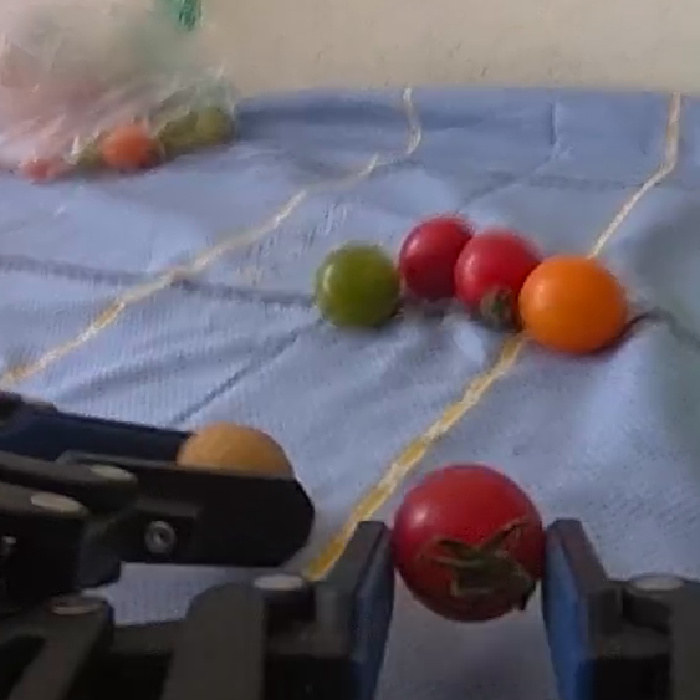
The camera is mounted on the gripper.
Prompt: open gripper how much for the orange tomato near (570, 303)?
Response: 3.2cm

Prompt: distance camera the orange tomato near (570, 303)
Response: 26.4cm

